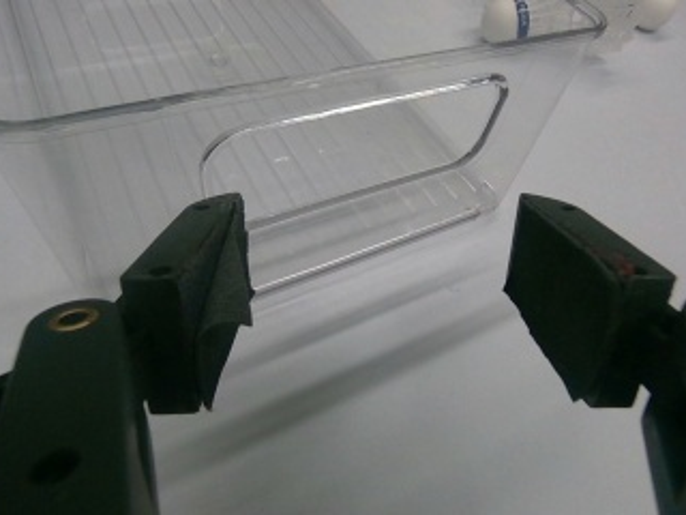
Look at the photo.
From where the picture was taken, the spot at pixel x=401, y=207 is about nineteen centimetres away.
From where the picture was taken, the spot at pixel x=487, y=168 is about sixteen centimetres away.
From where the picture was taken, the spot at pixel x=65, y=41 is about twenty-two centimetres away.
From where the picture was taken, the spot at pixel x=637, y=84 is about twenty-seven centimetres away.
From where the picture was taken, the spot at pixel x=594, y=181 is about twenty-one centimetres away.
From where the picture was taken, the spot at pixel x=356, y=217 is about eighteen centimetres away.
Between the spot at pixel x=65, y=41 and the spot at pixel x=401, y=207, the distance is eighteen centimetres.
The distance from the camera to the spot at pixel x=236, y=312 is nine centimetres.
